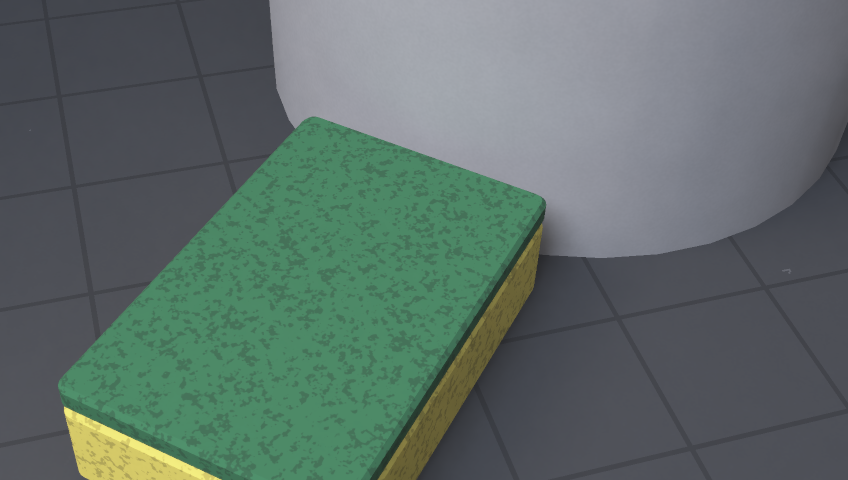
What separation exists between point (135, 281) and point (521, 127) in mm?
97

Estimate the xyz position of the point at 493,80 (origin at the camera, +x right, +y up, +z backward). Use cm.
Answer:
(1.5, 3.5, -27.0)

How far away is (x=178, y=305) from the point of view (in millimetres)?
246

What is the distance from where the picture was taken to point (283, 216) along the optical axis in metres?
0.27

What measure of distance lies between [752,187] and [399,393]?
11.6 centimetres

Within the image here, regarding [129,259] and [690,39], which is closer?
[690,39]

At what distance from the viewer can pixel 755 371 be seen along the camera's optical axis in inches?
10.98

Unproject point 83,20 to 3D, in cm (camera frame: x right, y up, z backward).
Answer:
(-10.1, 6.5, -36.6)

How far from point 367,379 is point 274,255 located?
0.04 m

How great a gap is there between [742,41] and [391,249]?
86 mm

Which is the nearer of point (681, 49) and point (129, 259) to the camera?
point (681, 49)

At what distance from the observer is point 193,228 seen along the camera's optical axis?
0.998ft

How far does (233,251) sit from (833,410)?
0.442 ft

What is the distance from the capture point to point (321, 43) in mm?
297

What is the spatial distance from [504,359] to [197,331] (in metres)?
0.07

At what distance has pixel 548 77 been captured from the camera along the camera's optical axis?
26.6 centimetres

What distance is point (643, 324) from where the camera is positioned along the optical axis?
0.944 ft

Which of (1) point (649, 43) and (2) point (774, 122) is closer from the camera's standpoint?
(1) point (649, 43)

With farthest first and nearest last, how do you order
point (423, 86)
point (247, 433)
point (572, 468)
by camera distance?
point (423, 86), point (572, 468), point (247, 433)

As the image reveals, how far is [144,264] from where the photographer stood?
0.29m

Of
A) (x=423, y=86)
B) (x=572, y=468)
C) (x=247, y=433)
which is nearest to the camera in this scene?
(x=247, y=433)

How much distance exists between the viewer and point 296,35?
30.8cm

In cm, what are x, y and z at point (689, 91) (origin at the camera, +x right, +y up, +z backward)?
(5.8, 3.2, -26.8)
